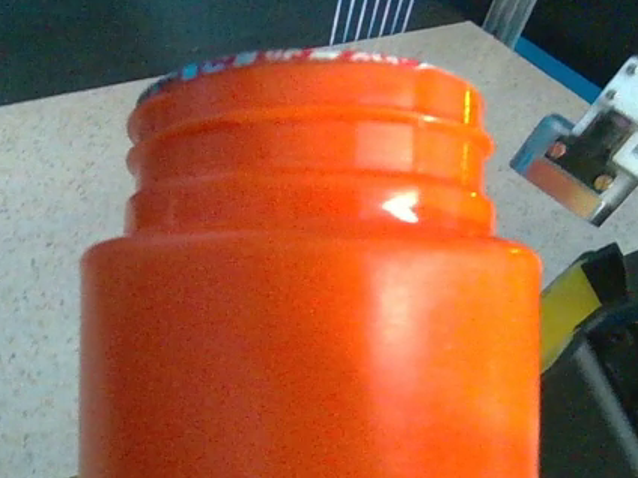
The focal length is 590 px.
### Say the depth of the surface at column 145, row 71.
0.553m.

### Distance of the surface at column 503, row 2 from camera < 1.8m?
Yes.

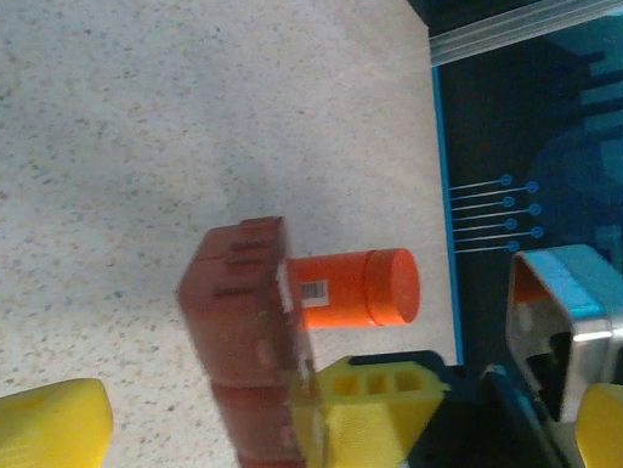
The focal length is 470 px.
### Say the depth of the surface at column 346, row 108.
0.510m.

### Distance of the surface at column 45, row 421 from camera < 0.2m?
Yes.

